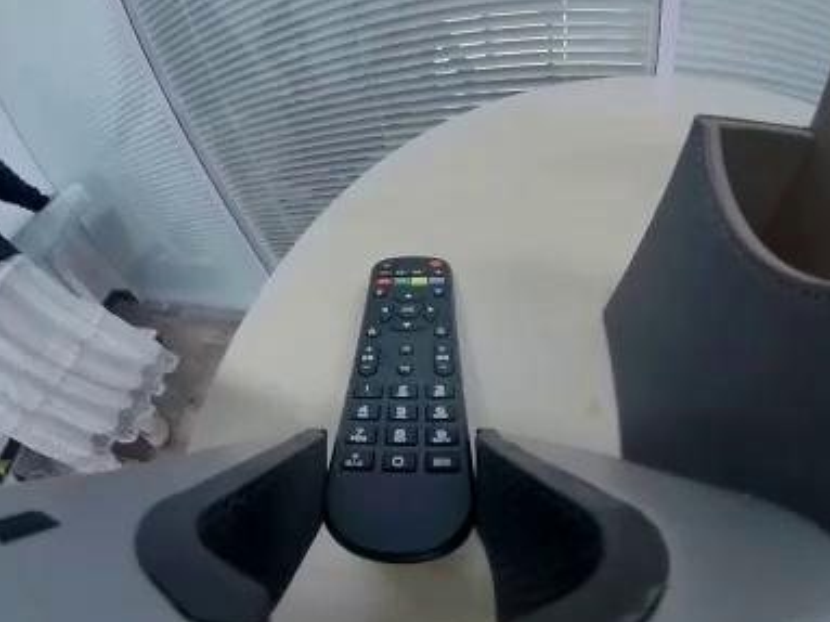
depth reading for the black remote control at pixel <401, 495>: 10 cm
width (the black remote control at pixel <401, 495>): 5 cm
